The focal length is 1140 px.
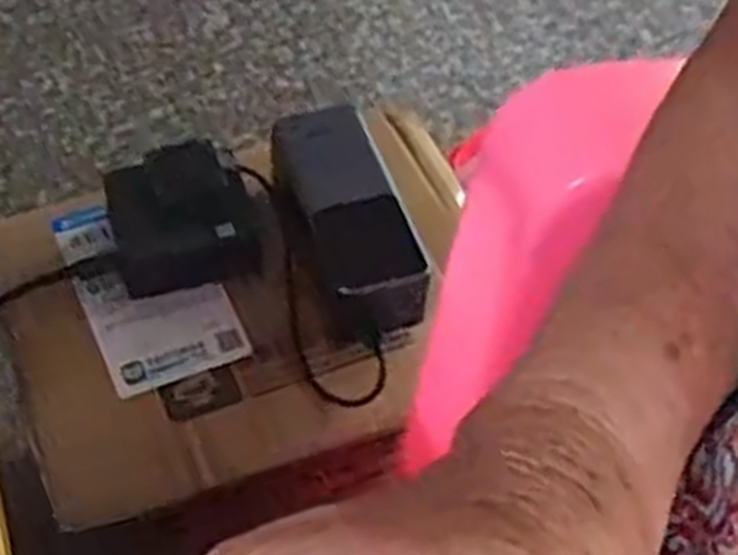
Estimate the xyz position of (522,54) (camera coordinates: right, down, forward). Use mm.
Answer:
(150, -219, 1142)

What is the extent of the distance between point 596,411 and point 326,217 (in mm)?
395

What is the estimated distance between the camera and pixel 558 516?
0.201 meters

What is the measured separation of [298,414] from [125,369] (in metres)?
0.096

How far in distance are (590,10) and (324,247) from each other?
659 mm

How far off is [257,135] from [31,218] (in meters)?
0.400

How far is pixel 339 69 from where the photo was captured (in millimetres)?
1119

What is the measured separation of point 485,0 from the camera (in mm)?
1174

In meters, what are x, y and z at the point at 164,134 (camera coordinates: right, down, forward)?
(-0.194, -0.136, 1.076)

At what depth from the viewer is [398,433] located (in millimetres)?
606

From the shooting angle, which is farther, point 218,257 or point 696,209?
point 218,257

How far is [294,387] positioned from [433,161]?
0.170 m

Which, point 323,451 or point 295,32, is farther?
point 295,32

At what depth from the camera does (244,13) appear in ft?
3.763

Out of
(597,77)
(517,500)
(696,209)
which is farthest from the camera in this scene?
(597,77)

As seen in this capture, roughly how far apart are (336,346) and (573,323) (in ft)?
1.239

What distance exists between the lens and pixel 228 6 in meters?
1.154

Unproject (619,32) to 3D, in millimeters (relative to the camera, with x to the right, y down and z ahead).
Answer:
(247, -242, 1155)

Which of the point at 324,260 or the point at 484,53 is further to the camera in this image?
the point at 484,53

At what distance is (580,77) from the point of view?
0.398 metres

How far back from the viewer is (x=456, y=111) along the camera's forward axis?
3.578 feet

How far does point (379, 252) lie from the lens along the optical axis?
626 mm

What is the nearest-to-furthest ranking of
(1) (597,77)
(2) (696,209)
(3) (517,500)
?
(3) (517,500) < (2) (696,209) < (1) (597,77)
